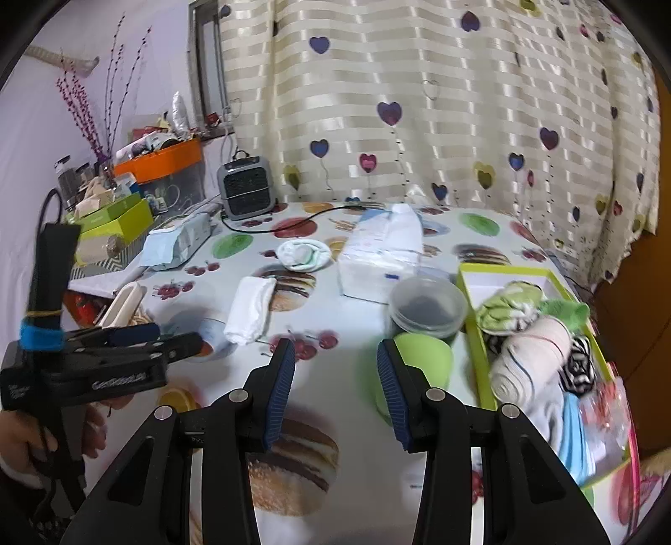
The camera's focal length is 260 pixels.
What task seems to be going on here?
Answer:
Tidying rolled cloths into a box
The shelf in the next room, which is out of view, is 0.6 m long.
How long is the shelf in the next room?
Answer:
The shelf in the next room is 0.6 m long.
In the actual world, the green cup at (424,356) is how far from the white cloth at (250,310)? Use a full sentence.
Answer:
In the real scene, the green cup at (424,356) and the white cloth at (250,310) are separated by 7.5 in, point to point.
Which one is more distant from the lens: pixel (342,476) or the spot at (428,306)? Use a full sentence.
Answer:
Comparing how far pixel (342,476) and the spot at (428,306) are from the camera, the farther is the spot at (428,306).
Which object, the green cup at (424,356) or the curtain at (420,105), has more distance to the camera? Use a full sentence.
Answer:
Between the green cup at (424,356) and the curtain at (420,105), the greater distance from the camera belongs to the curtain.
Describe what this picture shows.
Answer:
A black two-fingered gripper reaches over a cluttered table with rolled cloths, a green-edged box, a tissue pack and a green cup, while a hand holds another black device at the left and a heart-patterned curtain hangs behind.
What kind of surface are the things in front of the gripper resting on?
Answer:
They are on a table with a white covering printed with food such as burgers and cherries.
